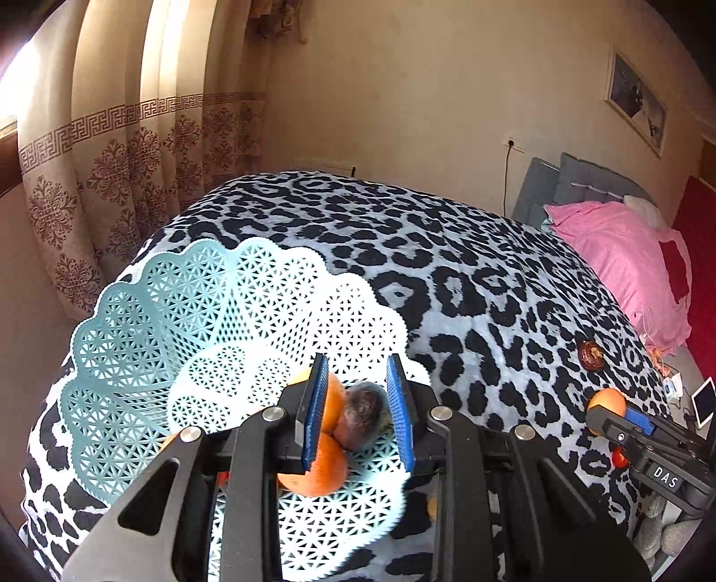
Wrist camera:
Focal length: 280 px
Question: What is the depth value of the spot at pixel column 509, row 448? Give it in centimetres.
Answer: 6.0 cm or so.

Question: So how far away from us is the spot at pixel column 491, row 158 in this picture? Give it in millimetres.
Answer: Close to 1432 mm.

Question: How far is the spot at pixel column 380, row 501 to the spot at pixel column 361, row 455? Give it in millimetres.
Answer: Just about 36 mm.

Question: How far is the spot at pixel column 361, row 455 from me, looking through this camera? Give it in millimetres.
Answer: Somewhere near 140 mm.

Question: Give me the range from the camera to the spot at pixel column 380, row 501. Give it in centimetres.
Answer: Somewhere near 10.5 cm.

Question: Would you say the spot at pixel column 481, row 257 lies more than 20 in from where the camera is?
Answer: No.

